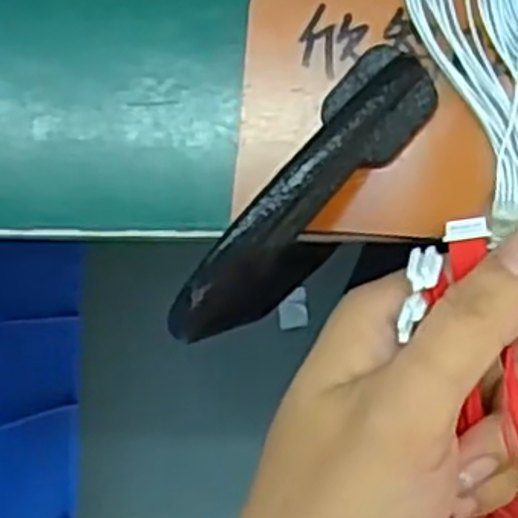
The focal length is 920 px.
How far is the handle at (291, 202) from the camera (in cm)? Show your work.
Opposite edges: (409, 52), (190, 343)
Real span ≈ 9.7 cm
Span in pixels = √((409 − 190)² + (343 − 52)²) = 364 px
Depth = focal length × real span ÷ span in pixels = 920 × 9.7 ÷ 364 = 24.5 cm
